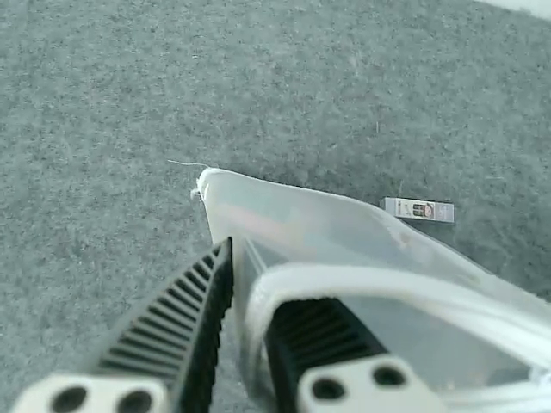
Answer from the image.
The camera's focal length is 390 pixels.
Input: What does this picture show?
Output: A black-fingered gripper is at a translucent white item that looks like a bag or pouch, above a grey carpet-like surface with a small labelled object lying on it.
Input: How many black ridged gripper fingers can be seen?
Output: Two black ridged fingers can be seen.
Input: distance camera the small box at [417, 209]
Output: The small box at [417, 209] appears at a camera distance of 35.7 cm.
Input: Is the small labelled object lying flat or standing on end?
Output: It is lying flat.
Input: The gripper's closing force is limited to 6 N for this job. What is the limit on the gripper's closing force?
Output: The closing force is limited to 6 N.
